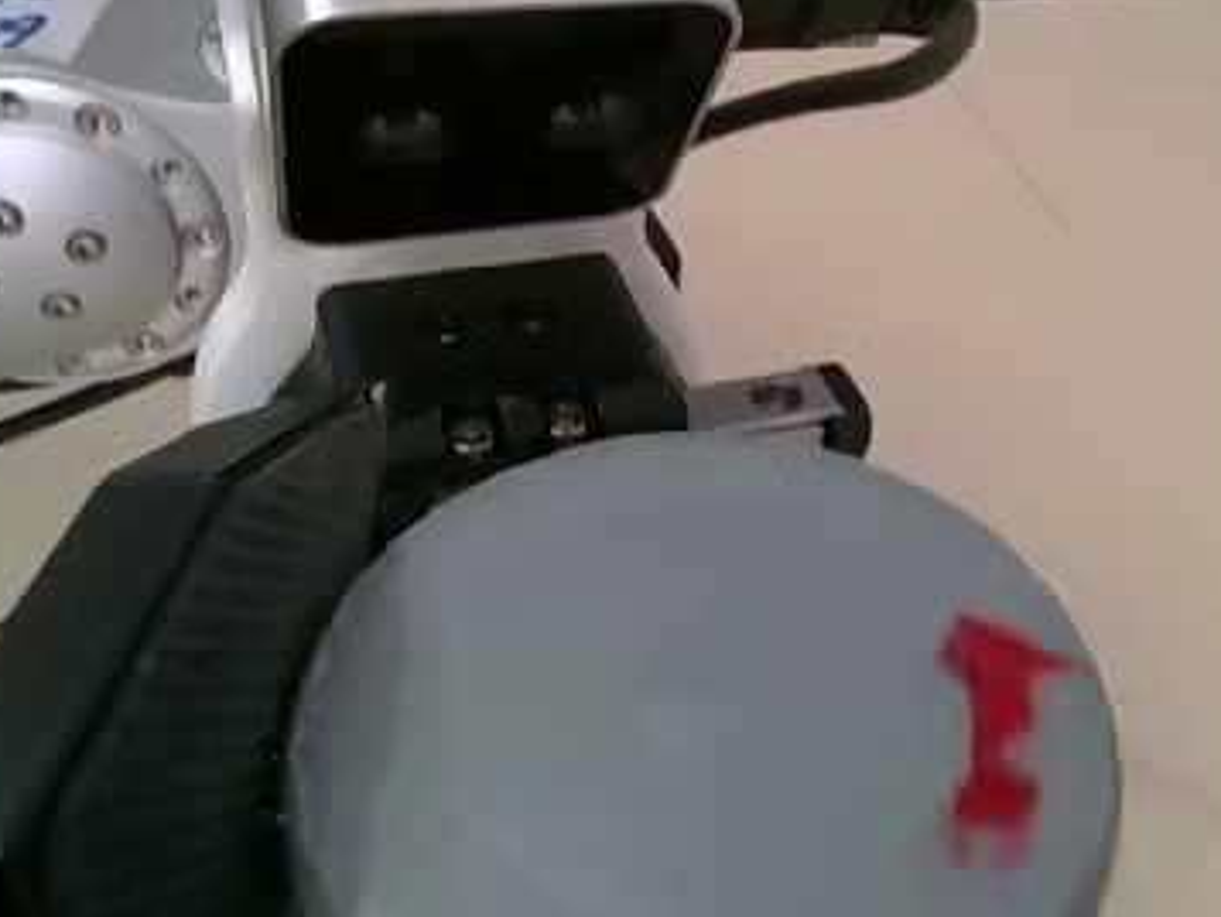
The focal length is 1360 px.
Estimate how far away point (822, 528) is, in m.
0.09
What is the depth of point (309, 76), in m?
0.12
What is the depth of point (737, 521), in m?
0.09
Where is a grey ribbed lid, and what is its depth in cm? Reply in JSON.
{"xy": [627, 751], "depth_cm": 7.2}
